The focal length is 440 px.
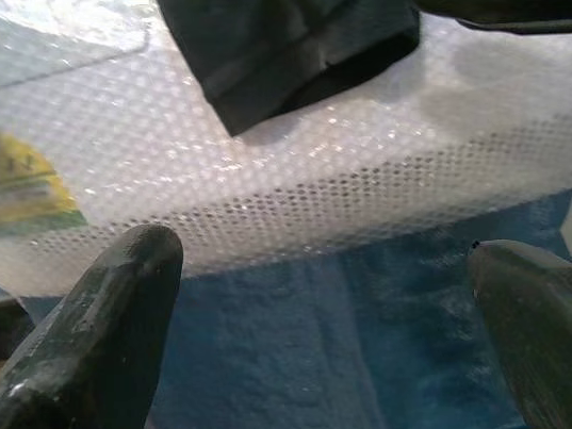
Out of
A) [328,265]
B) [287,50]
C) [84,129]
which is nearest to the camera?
[287,50]

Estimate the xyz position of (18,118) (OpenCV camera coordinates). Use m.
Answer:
(-0.160, -0.057, 0.255)

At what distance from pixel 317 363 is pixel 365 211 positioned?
14.2 centimetres

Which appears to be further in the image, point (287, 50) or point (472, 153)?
point (472, 153)

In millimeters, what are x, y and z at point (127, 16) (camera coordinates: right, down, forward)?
(-86, -107, 228)

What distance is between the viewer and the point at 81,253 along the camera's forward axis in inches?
12.18

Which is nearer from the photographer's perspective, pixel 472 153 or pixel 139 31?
pixel 139 31

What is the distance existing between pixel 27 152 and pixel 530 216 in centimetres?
35.4

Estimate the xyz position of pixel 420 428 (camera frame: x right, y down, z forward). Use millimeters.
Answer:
(115, 184, 372)

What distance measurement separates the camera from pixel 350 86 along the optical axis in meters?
0.224

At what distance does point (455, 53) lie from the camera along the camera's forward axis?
0.238 m

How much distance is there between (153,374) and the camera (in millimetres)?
84

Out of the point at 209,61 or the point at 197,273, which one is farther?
the point at 197,273

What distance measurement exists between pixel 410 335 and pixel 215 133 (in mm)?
224

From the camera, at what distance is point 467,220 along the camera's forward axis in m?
0.316

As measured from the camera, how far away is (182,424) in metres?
0.383

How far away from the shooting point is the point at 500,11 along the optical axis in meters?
0.113

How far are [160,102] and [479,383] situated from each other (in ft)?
1.103

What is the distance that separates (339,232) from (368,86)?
10.6 centimetres

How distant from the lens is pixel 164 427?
385 millimetres

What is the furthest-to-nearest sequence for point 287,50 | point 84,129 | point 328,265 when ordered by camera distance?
point 328,265
point 84,129
point 287,50

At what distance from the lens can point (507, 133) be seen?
0.897ft

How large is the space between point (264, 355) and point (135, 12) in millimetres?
268
